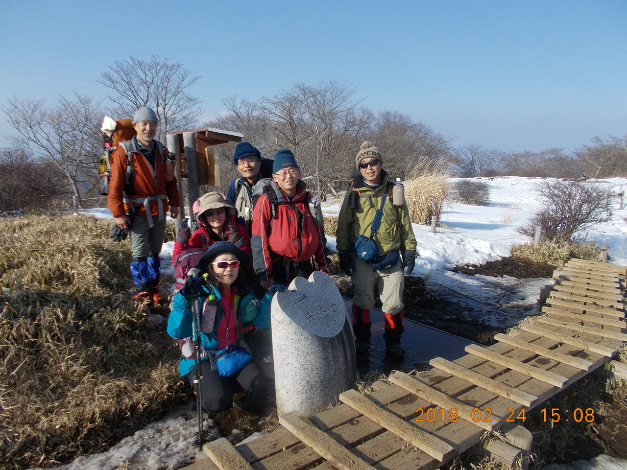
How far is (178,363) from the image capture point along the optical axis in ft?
11.1

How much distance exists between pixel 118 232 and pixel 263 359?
73.7 inches

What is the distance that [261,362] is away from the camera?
3643 millimetres

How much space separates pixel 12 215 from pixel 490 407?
8.50 metres

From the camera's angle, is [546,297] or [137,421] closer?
[137,421]

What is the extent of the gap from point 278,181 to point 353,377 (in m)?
1.66

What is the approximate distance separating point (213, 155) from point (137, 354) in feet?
6.92

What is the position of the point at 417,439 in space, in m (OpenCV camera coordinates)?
(0.54, 1.07, 2.06)

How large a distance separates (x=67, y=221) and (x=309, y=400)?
4951mm

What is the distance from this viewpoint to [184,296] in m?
2.51

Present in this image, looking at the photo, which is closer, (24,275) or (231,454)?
(231,454)

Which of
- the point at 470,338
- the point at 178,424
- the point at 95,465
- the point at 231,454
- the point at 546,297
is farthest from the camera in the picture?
the point at 546,297

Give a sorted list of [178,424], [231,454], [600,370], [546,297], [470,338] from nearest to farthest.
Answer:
[231,454] → [178,424] → [600,370] → [470,338] → [546,297]

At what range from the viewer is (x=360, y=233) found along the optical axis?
3.71 m

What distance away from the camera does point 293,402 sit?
8.55ft

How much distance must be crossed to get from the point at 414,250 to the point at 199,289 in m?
2.07

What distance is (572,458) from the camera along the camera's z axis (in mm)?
2730

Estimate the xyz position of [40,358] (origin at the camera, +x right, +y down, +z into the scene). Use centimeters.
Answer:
(-208, 94, 302)

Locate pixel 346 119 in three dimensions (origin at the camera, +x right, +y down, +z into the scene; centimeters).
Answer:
(185, -655, 2250)

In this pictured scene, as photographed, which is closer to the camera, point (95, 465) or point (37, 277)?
point (95, 465)

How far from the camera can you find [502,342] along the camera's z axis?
11.1ft

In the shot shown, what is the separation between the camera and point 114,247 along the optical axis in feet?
15.7

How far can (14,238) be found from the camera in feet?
14.9
